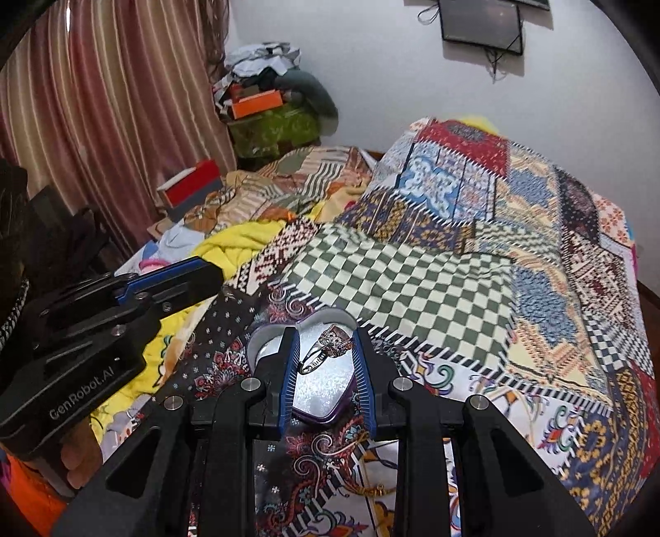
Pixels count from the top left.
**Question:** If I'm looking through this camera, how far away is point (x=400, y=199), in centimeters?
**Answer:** 44.2

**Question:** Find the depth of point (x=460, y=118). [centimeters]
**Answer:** 100.4

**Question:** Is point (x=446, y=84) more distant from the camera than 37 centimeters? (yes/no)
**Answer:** Yes.

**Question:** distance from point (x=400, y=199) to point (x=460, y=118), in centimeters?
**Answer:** 104.6

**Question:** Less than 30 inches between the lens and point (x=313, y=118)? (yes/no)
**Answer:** No.

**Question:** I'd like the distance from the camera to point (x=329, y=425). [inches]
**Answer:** 7.2

